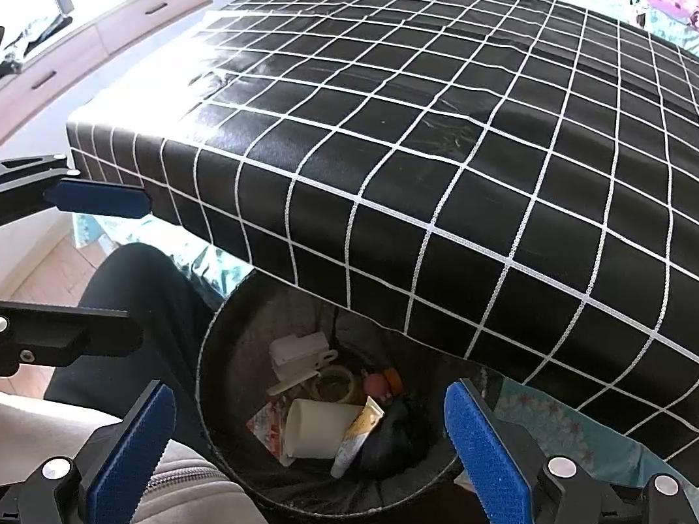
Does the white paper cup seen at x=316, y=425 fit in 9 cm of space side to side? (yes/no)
Yes.
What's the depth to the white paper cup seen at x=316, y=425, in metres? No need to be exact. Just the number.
0.37
